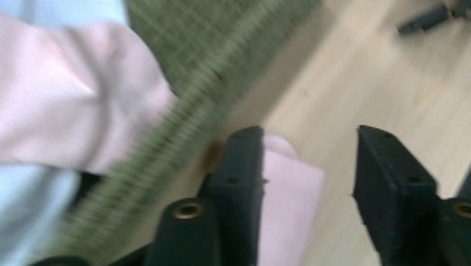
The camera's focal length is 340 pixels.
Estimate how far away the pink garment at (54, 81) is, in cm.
18.7
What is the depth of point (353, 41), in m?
0.287
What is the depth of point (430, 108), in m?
0.292
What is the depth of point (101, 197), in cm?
11.0
